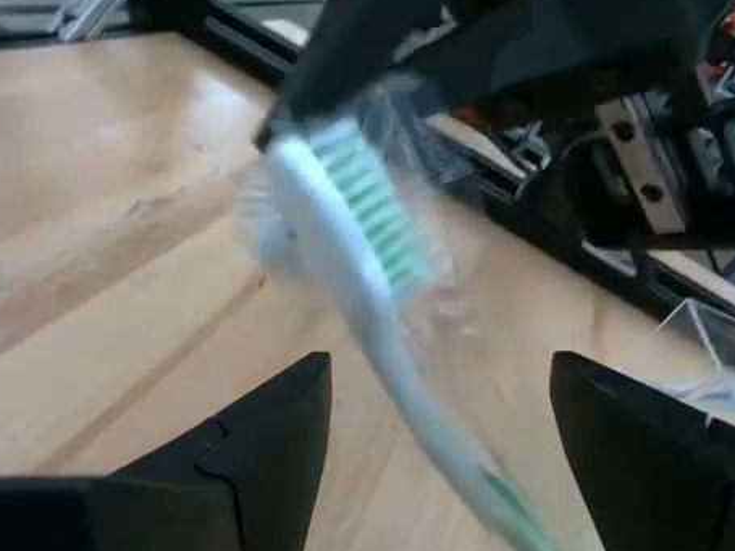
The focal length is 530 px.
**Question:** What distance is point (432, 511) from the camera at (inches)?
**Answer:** It's about 8.0 inches away.

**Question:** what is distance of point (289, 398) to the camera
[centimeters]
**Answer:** 8.1 centimeters, roughly.

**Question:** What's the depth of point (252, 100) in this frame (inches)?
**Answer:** Estimated at 16.4 inches.

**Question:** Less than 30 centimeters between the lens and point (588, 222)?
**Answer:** Yes

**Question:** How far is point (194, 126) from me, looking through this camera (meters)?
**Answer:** It's roughly 0.356 meters from the lens.

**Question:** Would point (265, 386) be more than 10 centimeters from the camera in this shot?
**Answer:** No

